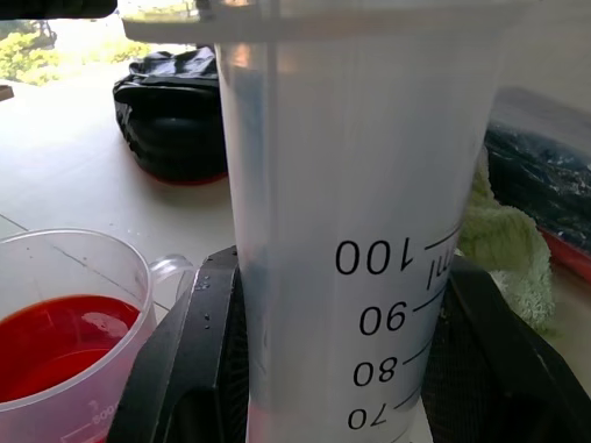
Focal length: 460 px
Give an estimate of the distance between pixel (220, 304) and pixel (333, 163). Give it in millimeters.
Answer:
~29 millimetres
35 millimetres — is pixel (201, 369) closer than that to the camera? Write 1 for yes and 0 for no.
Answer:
0
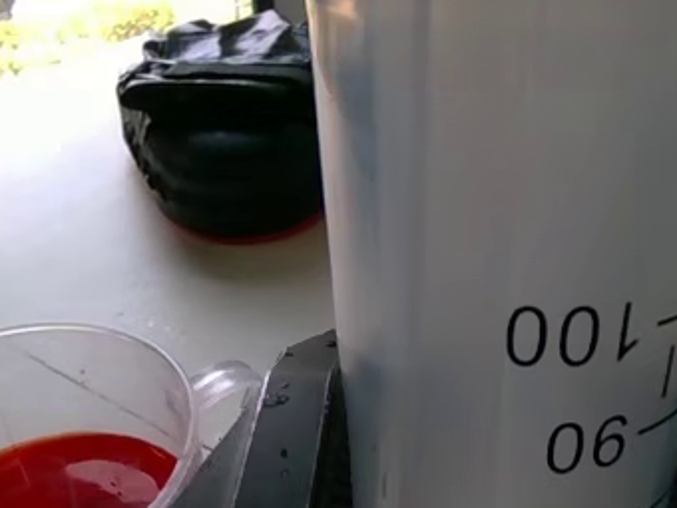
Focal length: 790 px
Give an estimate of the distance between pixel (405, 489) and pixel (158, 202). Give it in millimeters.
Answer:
~448 millimetres
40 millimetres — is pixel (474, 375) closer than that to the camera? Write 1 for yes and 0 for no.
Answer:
0
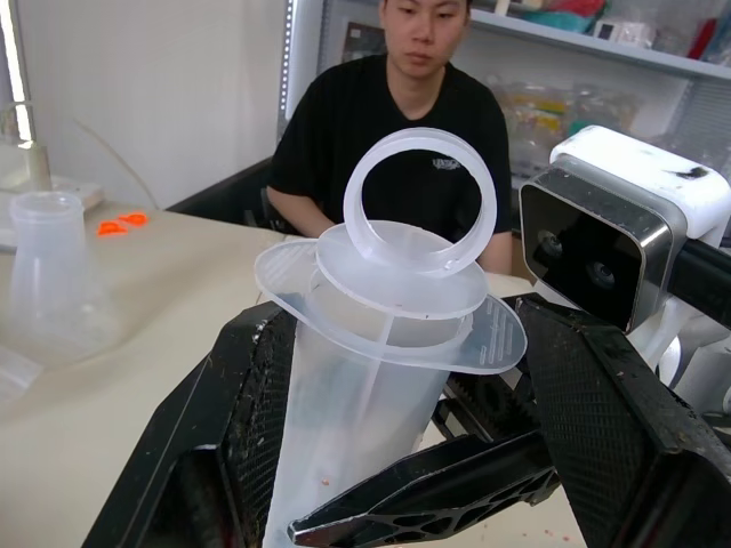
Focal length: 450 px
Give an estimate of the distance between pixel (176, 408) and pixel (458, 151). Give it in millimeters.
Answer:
~73 millimetres
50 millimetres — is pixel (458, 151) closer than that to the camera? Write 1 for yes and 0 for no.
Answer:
0
